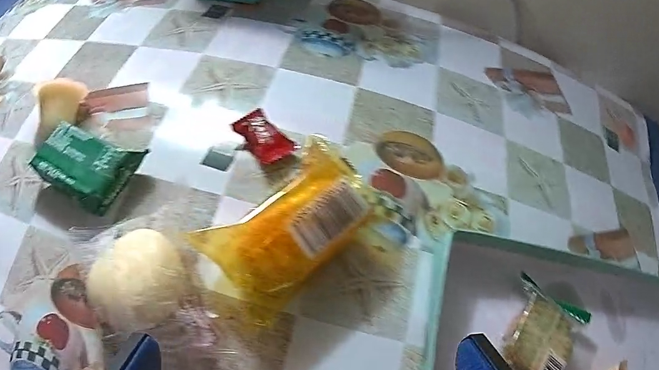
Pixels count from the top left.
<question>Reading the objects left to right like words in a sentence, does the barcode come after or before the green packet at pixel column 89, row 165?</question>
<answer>After</answer>
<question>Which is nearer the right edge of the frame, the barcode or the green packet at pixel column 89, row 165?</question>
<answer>The barcode</answer>
